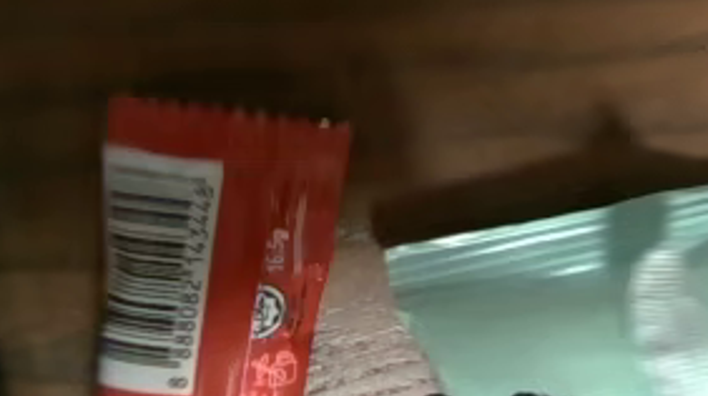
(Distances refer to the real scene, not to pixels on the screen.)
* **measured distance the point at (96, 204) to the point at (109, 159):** 0.011 metres.
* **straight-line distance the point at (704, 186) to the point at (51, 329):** 0.102 metres.
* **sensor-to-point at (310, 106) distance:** 0.125 metres.
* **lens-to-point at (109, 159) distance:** 0.117 metres.
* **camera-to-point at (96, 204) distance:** 0.126 metres.
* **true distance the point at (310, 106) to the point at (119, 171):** 0.028 metres.
